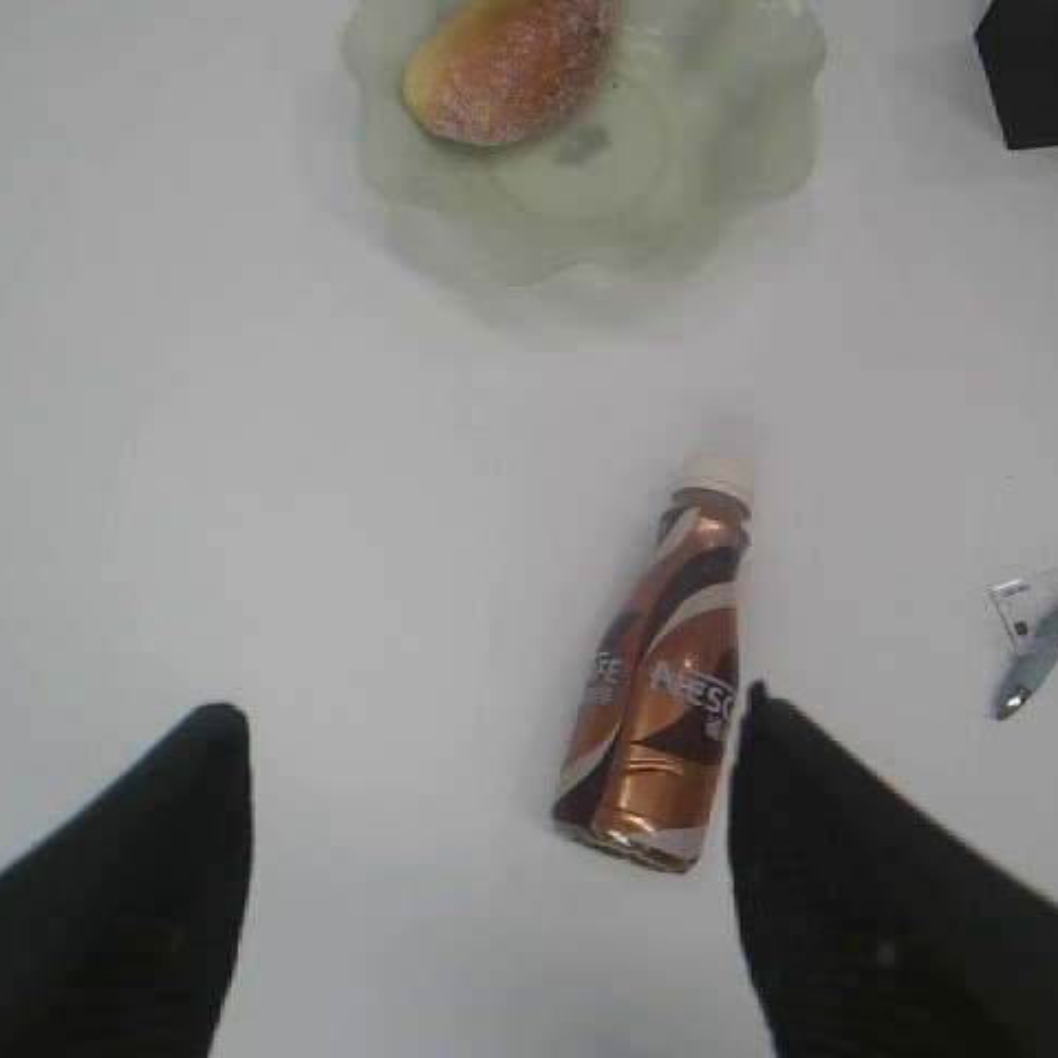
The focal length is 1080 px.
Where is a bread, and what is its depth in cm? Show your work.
Position in the image: (508, 67)
Opposite edges: (406, 72), (602, 72)
Apparent span = 602 − 406 = 196 px
True span ≈ 9.3 cm
Distance = focal length × true span ÷ apparent span = 1080 × 9.3 ÷ 196 = 51.2 cm
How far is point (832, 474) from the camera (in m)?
0.486
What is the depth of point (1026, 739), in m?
0.450
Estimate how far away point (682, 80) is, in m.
0.544
